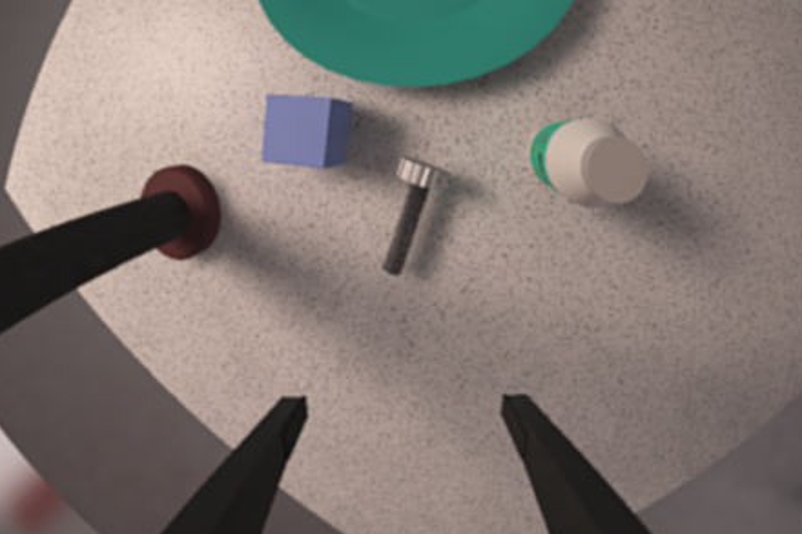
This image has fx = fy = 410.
Question: Is it a move to the right to line the TCP up with the cube?
Answer: no

Question: Is it a move to the right to line the TCP up with the bottle?
Answer: yes

Question: Is it a move to the right to line the TCP up with the point at [139, 99]?
Answer: no

Question: Is it a move to the right to line the TCP up with the point at [513, 363]?
Answer: yes

Question: Is it a move to the right to line the TCP up with the point at [580, 350]?
Answer: yes

Question: State the lateral offset of the bolt with respect to the gripper tips.
Answer: 6 mm to the right

Question: how much further forward from the jaw tips to the bottle
Answer: 39 mm

